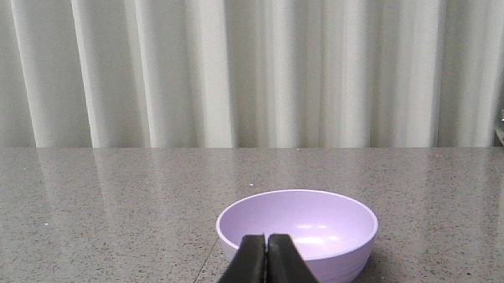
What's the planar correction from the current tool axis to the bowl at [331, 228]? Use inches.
2.5 inches to the right, 5.1 inches down

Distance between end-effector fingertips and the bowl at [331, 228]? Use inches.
~11.0 inches

